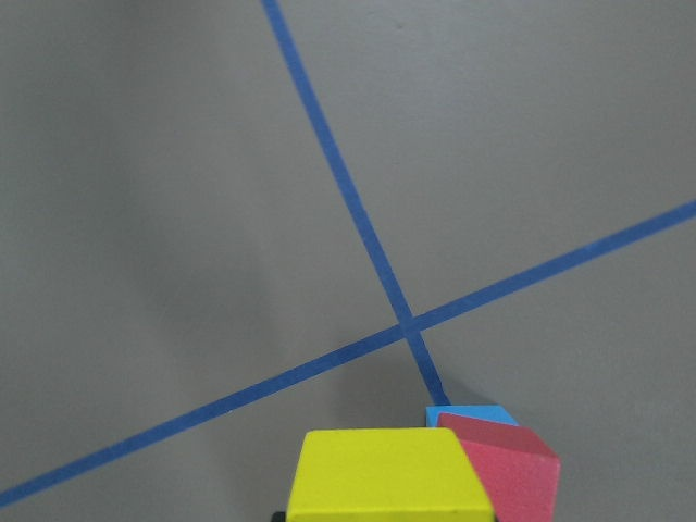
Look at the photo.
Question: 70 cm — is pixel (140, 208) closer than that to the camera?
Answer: Yes

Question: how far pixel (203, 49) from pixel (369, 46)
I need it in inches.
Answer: 4.5

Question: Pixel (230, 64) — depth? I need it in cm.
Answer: 34.4

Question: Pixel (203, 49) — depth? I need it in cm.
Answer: 34.6

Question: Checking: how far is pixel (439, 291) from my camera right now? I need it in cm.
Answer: 32.9

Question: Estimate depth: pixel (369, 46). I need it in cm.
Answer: 33.7

